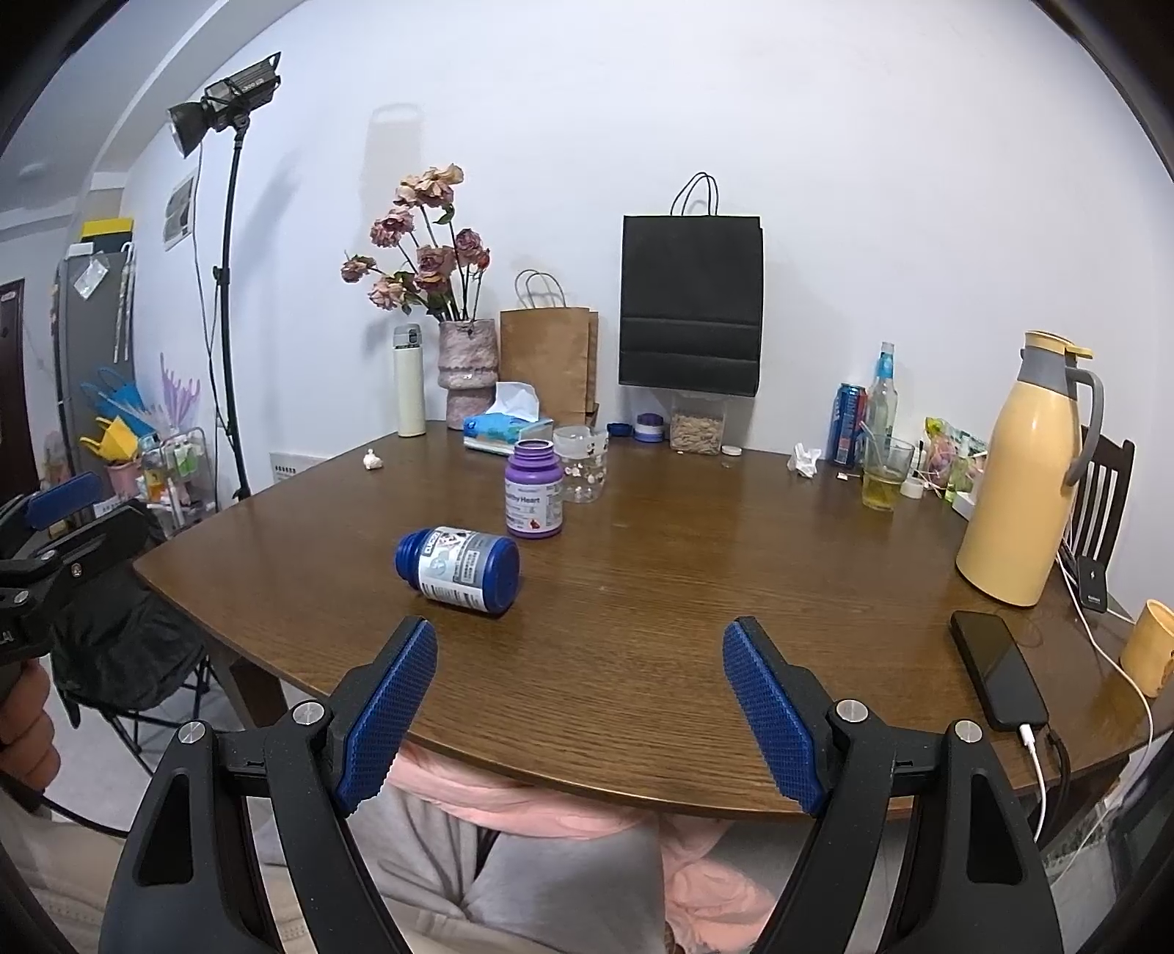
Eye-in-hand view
Which border of the frame, left or right, lies nearest the thermos? Return JSON.
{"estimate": "left"}
If the blue pill bottle at (459,569) were picked up and set down right beside the flower vase, would it have moved mostly toward the camera or away from the camera? Return JSON.
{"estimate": "away from the camera"}
